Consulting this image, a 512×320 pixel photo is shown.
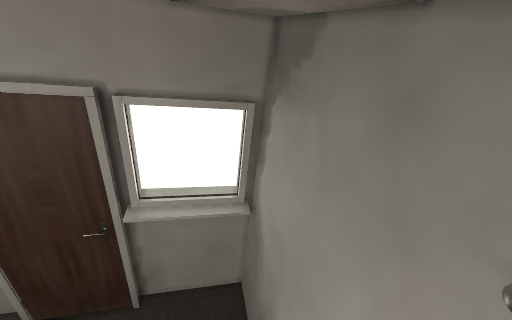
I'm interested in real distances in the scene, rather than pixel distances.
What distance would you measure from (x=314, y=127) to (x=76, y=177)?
149.8 cm

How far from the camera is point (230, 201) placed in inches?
74.24

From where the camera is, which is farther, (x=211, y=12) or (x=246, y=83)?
(x=246, y=83)

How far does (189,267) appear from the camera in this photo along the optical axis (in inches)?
89.59

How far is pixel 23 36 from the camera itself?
1.180 metres

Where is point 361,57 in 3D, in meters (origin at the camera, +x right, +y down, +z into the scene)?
(0.303, -0.294, 0.672)

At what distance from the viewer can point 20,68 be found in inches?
48.84

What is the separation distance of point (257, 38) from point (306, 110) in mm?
689

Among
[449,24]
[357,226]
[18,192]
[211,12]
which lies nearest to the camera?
[449,24]

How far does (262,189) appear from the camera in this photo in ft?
5.603

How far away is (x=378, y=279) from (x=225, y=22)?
1406mm

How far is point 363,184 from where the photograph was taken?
667mm

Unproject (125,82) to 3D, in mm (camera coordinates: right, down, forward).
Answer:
(-768, -456, 1378)

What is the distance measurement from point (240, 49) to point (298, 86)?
552 mm

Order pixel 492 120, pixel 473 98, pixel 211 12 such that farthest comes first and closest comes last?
pixel 211 12 → pixel 473 98 → pixel 492 120

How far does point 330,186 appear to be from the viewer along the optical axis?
83.3 centimetres

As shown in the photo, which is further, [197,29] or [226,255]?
[226,255]

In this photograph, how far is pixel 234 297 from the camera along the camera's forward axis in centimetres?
240.9

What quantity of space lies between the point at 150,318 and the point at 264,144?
6.365 feet

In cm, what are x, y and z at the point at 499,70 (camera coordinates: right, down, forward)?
(38.0, -14.0, 36.6)

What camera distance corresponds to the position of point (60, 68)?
1278 millimetres

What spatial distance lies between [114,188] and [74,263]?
805mm

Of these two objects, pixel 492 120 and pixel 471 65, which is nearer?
pixel 492 120
